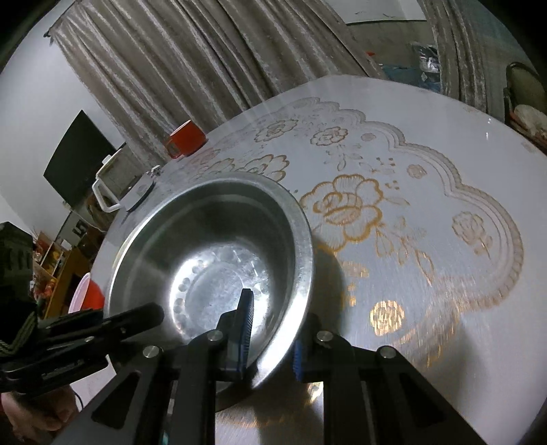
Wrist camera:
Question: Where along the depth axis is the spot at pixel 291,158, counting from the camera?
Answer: The z-distance from the camera to the spot at pixel 291,158 is 27.0cm.

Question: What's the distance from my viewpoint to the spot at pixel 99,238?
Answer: From the lens, the spot at pixel 99,238 is about 192.1cm away.

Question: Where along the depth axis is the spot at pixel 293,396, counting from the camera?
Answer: The spot at pixel 293,396 lies at roughly 10.4cm from the camera.

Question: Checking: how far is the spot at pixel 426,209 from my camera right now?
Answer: The z-distance from the camera to the spot at pixel 426,209 is 13.5cm.

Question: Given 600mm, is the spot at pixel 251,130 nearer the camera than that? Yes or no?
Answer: yes

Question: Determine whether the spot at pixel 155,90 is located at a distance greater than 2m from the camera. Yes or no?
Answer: no

